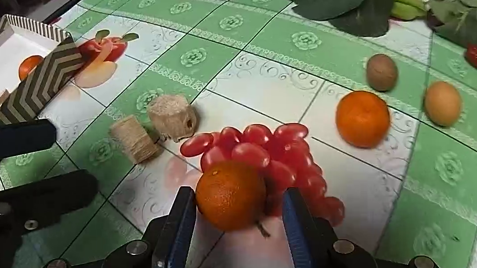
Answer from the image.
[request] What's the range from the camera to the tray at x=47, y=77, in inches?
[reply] Its depth is about 7.7 inches.
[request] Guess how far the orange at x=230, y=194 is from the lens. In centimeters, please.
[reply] Roughly 10.5 centimeters from the viewpoint.
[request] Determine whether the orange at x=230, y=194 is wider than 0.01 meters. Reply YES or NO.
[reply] YES.
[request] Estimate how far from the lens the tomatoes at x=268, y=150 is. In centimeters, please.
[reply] 14.9 centimeters, roughly.
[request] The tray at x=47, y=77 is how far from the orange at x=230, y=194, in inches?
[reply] approx 7.8 inches
